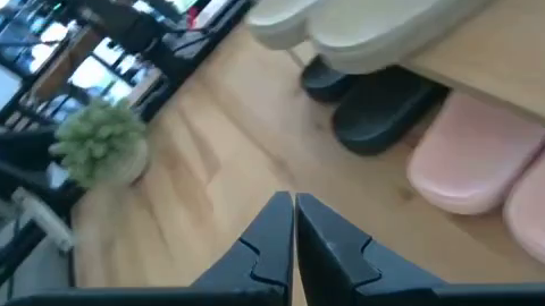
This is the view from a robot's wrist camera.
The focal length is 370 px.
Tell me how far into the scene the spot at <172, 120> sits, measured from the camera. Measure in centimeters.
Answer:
roughly 69.4 centimeters
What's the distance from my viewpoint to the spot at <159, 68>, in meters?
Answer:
roughly 0.722 meters
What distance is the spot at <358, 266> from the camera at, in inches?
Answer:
roughly 2.5 inches
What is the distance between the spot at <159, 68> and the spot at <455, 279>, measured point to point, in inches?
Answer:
roughly 24.7 inches
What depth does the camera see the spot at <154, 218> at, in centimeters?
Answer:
roughly 56.1 centimeters
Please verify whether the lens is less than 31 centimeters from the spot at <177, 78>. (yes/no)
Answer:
no
